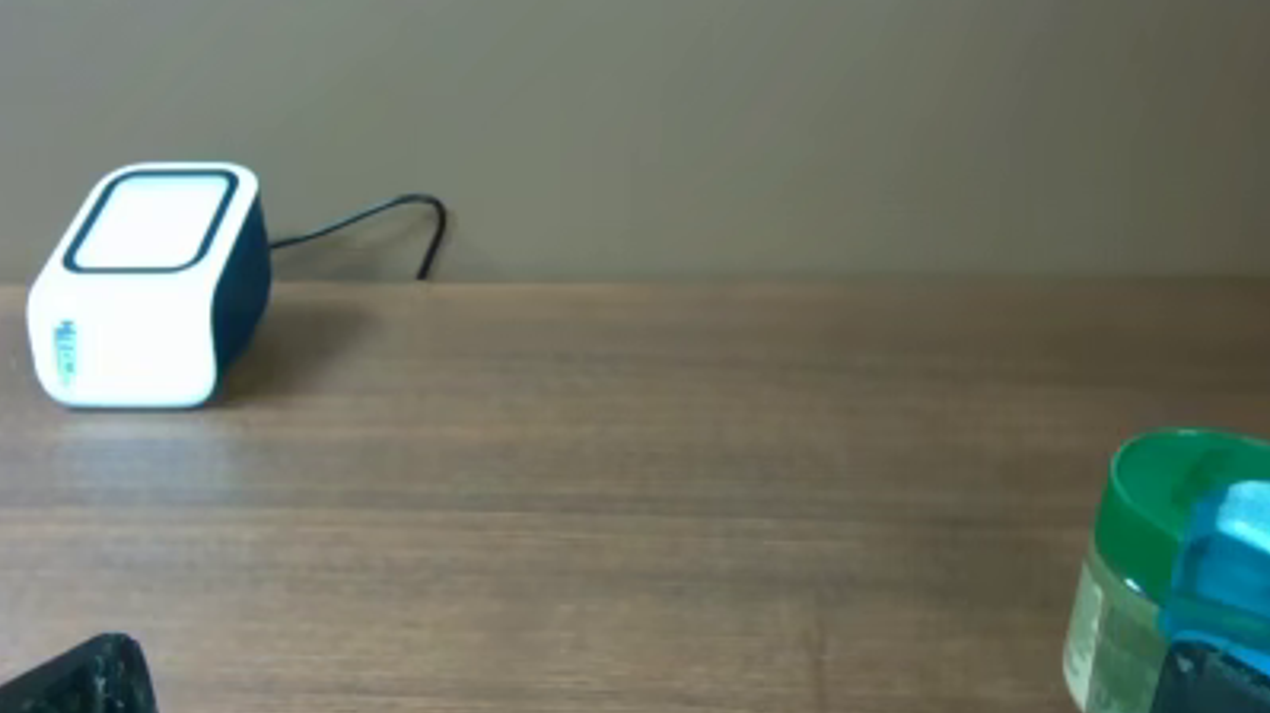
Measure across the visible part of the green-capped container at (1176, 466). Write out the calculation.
True size ~ 9.6 cm
Edges: (1066, 687), (1241, 436)
Apparent size = sqrt((1241 - 1066)**2 + (687 - 436)**2) = 306 px
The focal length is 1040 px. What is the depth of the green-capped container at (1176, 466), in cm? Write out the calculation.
Distance from the camera = focal length * true size / apparent size = 1040 * 9.6 / 306 = 32.6 cm
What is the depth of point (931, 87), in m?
0.596
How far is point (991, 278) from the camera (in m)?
0.632
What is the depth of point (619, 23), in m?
0.581
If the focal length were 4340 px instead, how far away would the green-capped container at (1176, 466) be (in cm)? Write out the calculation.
Distance from the camera = focal length * true size / apparent size = 4340 * 9.6 / 306 = 136.2 cm
